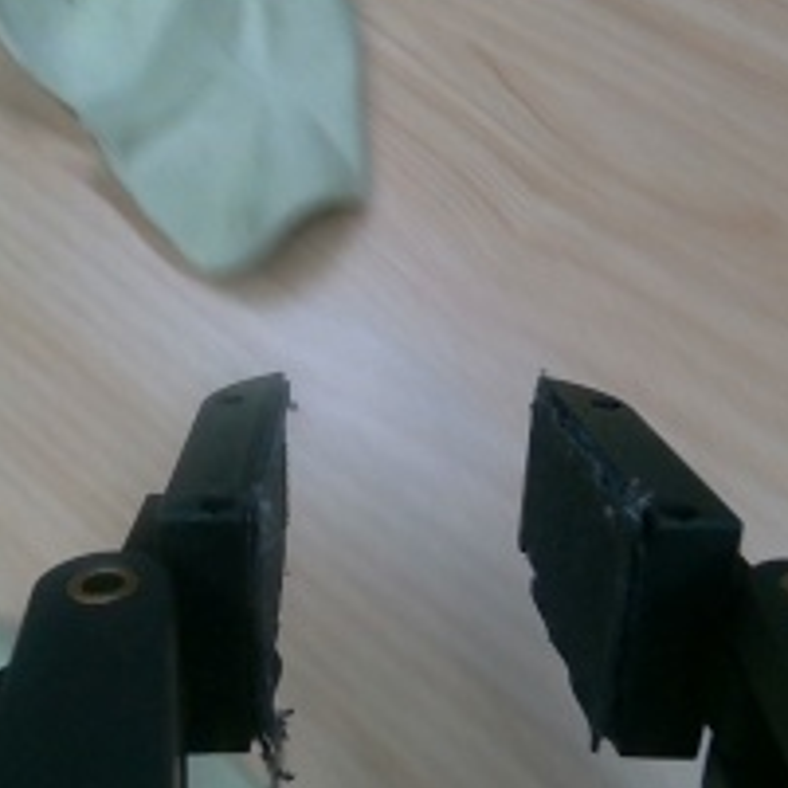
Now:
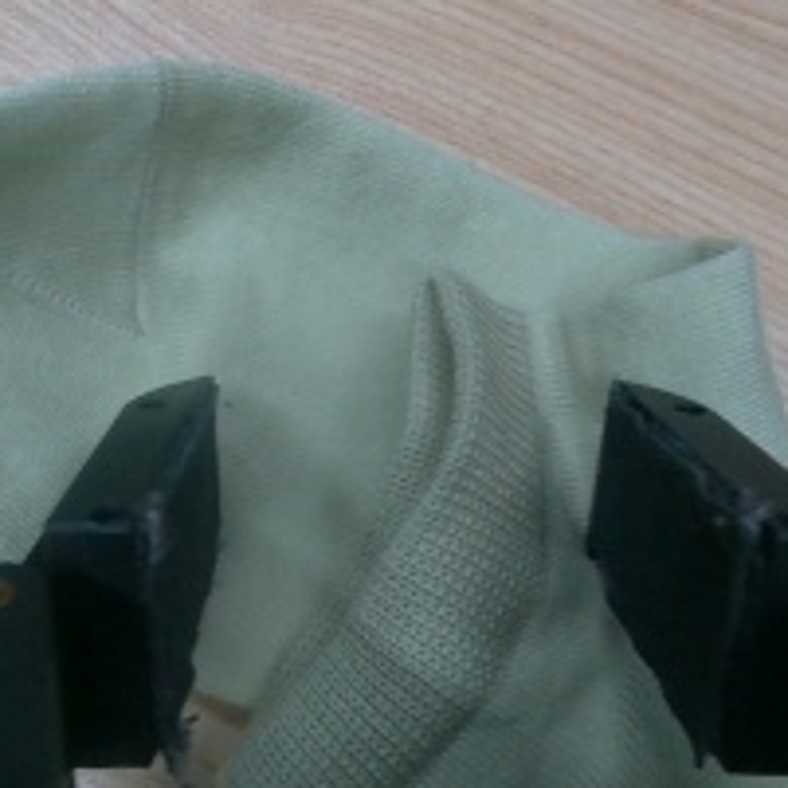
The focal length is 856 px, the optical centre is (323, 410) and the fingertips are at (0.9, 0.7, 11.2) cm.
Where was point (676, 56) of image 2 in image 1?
[770, 353]
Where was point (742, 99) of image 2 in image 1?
out of view
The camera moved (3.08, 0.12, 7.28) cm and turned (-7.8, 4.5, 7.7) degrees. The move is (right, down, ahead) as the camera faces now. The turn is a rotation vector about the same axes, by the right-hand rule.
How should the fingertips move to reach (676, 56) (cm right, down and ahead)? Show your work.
In image 1: (770, 353)
Lens distortion: small
With the camera's turn undone = (770, 353) rotated by (7.8, -4.5, -7.7) degrees = (678, 184)
Shift in y = 184 − 56 = 128 px
Pixels from centre = 184 − 410 = -226 px
Depth = (focal length × move down − pixels from centre × move ahead) ÷ shift = (856 × 0.12 − (-226) × 7.28) ÷ 128 = (102.72 − (-1645.28)) ÷ 128 = 1748 ÷ 128 = 13.7 cm
Right of the camera = (x − centre x) × depth ÷ focal length = (676 − 323) × 13.7 ÷ 856 = 5.6 cm
Down from the camera = (y − centre y) × depth ÷ focal length = (56 − 410) × 13.7 ÷ 856 = -5.7 cm
Offset = (right, down, depth) − fingertips = (5.6, -5.7, 13.7) − (0.9, 0.7, 11.2) = (4.7, -6.4, 2.5) cm
Between the fingers? no
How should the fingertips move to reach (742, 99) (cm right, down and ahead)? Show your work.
In image 1: out of view, so can't triangulate
Estimated depth ≈ 13.3 cm
Right of the camera = (x − centre x) × depth ÷ focal length = (742 − 323) × 13.3 ÷ 856 = 6.5 cm
Down from the camera = (y − centre y) × depth ÷ focal length = (99 − 410) × 13.3 ÷ 856 = -4.8 cm
Offset = (right, down, depth) − fingertips = (6.5, -4.8, 13.3) − (0.9, 0.7, 11.2) = (5.6, -5.5, 2.1) cm
Between the fingers? no
